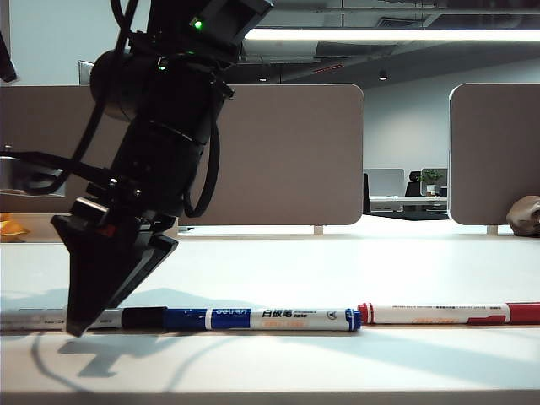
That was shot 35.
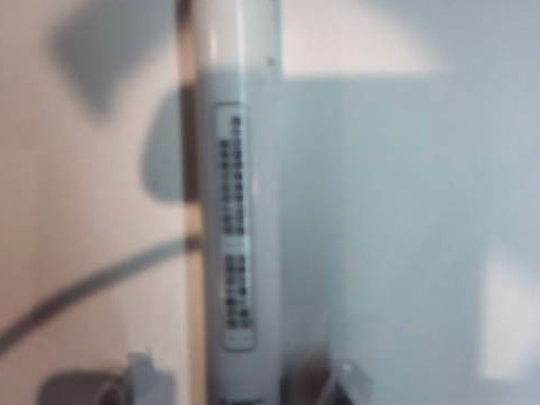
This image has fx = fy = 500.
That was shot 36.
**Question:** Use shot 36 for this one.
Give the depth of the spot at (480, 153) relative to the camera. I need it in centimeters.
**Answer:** 9.8 cm

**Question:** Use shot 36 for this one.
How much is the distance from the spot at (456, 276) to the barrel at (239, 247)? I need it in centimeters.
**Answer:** 4.4 cm

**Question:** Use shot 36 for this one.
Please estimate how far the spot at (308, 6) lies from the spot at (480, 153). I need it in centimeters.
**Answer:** 4.4 cm

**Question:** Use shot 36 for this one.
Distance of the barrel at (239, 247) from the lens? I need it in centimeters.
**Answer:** 8.8 cm

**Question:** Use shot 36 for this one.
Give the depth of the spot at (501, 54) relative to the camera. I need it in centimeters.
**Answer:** 9.7 cm

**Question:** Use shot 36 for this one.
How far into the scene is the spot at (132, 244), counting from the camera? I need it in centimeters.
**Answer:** 10.5 cm

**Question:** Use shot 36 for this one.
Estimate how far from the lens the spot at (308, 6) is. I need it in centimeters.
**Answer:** 9.8 cm

